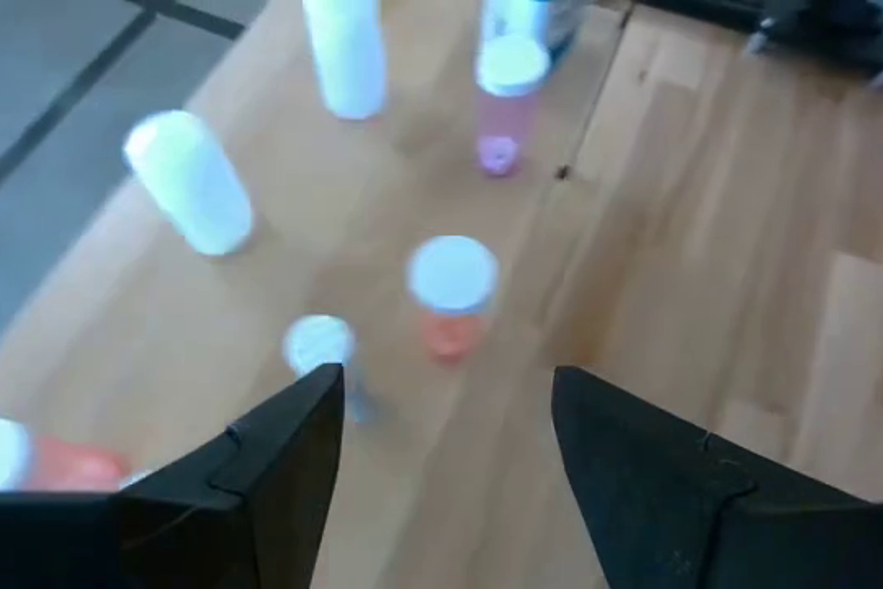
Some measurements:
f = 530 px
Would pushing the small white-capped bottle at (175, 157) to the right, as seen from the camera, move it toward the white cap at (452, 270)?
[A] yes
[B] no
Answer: [A]
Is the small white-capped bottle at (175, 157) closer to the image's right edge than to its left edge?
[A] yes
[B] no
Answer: [B]
